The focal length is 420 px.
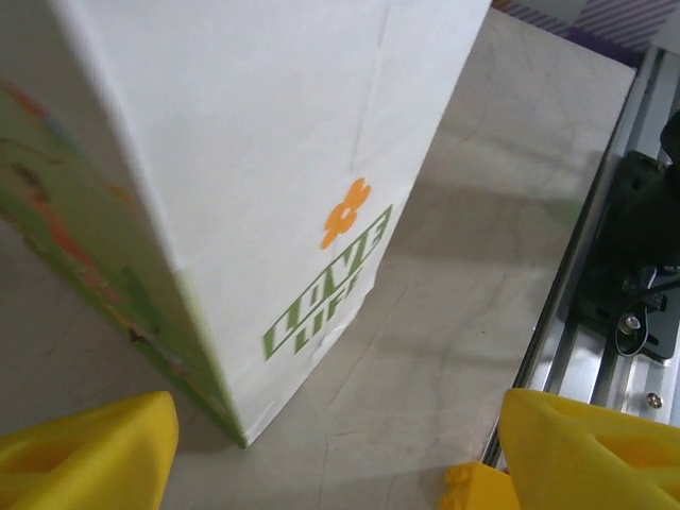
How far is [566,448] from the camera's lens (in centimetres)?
6.8

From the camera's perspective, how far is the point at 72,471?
0.198 ft

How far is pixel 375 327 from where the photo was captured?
283 mm

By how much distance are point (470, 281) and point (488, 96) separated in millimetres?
219

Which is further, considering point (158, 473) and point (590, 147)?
point (590, 147)

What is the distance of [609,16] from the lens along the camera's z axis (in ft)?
1.655

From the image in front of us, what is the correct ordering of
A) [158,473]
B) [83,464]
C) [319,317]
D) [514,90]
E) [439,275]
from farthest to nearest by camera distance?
1. [514,90]
2. [439,275]
3. [319,317]
4. [158,473]
5. [83,464]

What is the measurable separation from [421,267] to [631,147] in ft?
0.894

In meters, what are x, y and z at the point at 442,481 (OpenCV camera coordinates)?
(0.063, 0.131, 0.240)

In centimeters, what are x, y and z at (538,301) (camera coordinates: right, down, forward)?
(15.1, 3.3, 30.7)

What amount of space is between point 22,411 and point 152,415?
21.6cm

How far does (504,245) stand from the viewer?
1.079ft

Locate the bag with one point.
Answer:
(267, 159)

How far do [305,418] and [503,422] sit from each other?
177 mm

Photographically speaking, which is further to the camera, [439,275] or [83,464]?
[439,275]

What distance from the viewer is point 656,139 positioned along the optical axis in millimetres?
416

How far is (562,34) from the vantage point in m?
0.544

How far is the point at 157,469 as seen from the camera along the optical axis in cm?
8.5
